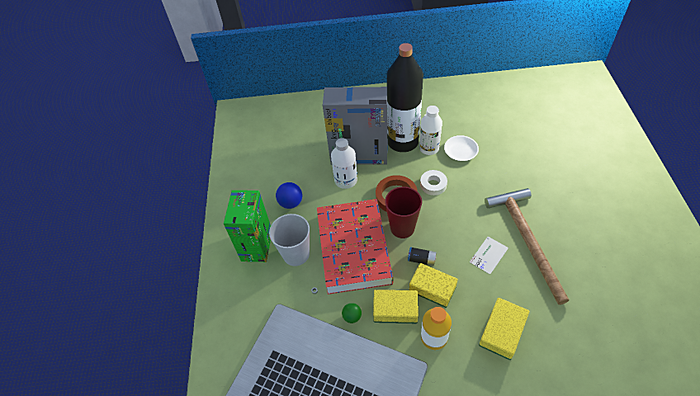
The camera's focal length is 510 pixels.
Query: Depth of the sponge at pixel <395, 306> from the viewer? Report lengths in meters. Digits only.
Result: 1.09
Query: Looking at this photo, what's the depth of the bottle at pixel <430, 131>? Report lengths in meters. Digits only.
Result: 1.31
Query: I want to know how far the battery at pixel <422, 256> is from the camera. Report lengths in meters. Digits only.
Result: 1.17
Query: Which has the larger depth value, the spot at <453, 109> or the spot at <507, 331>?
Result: spot at <453, 109>
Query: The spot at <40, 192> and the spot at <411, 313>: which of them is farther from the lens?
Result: spot at <40, 192>
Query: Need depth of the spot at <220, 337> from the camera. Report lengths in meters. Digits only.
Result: 1.11
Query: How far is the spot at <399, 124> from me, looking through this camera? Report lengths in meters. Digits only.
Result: 1.32
